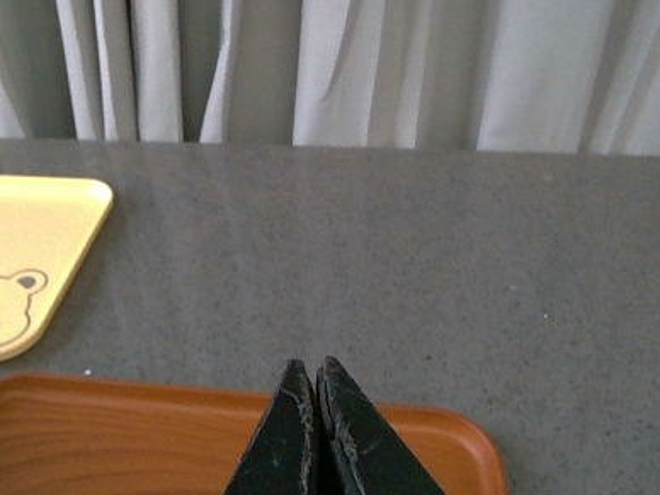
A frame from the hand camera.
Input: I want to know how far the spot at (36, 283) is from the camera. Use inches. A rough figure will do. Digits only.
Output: 19
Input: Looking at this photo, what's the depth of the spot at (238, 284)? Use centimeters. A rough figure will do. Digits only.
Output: 51
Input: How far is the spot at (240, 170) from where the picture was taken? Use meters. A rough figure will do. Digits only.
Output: 0.64
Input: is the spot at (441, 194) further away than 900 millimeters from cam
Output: No
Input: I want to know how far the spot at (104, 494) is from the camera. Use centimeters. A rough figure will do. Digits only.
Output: 35
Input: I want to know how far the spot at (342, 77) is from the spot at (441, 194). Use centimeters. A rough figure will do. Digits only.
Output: 14
